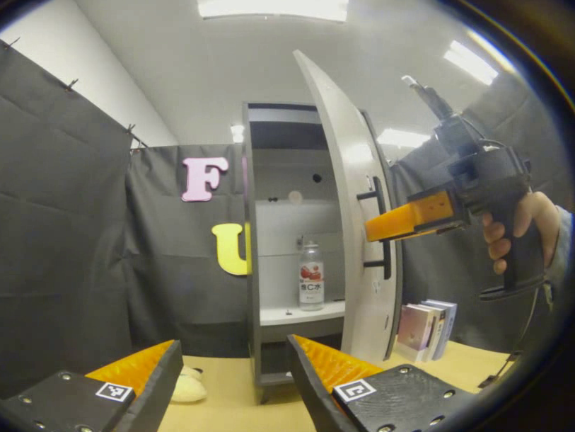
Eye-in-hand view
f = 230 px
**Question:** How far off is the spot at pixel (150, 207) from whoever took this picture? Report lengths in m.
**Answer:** Its depth is about 0.935m.

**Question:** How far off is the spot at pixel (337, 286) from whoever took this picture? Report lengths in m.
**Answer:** Its depth is about 0.741m.

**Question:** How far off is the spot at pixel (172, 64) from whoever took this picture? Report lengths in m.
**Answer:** Its depth is about 1.379m.

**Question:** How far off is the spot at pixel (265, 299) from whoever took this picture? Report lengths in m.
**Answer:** Its depth is about 0.651m.

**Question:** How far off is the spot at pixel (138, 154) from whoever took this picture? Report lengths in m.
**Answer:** Its depth is about 1.031m.

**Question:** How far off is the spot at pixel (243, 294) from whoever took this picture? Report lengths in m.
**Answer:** Its depth is about 0.902m.

